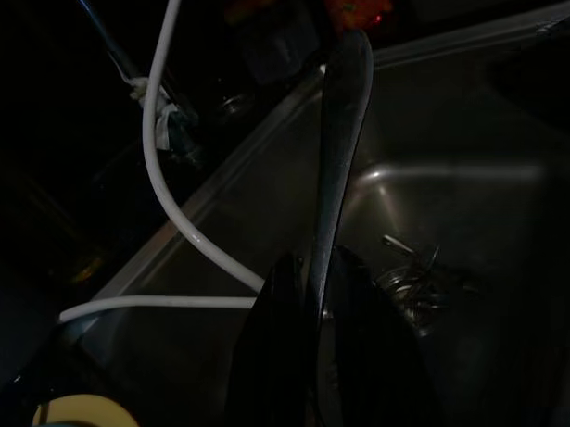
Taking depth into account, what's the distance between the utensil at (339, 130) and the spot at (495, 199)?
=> approximately 493 millimetres
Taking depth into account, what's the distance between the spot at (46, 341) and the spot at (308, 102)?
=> approximately 450 millimetres
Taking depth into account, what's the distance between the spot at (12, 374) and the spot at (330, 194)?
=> approximately 350 millimetres
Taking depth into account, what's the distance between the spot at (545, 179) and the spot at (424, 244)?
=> approximately 177 millimetres
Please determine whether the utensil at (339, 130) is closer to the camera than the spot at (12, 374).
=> yes
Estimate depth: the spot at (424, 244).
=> approximately 534 millimetres
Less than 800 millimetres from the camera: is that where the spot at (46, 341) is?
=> yes
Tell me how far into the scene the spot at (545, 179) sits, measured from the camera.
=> approximately 497 millimetres
